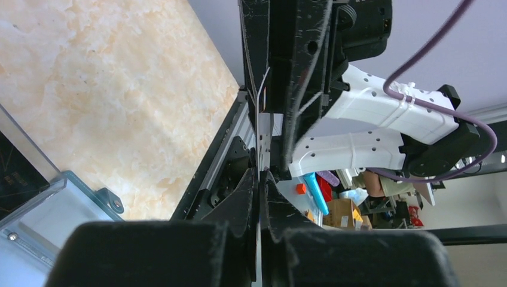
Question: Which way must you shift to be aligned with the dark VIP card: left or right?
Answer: I'd say left.

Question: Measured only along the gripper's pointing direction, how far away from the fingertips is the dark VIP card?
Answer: Roughly 3.7cm ahead of the tips.

